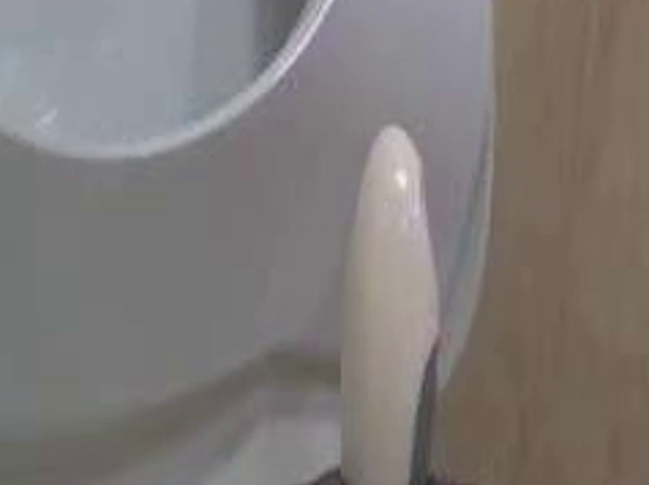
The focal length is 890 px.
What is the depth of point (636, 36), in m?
0.686
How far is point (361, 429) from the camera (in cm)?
19.6
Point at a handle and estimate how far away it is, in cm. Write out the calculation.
Location: (388, 331)
Endpoints: (342, 369), (437, 369)
Size in the image = 437 - 342 = 95 px
Actual size: about 2.1 cm
Distance = focal length * actual size / size in the image = 890 * 2.1 / 95 = 19.7 cm
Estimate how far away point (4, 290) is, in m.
0.244
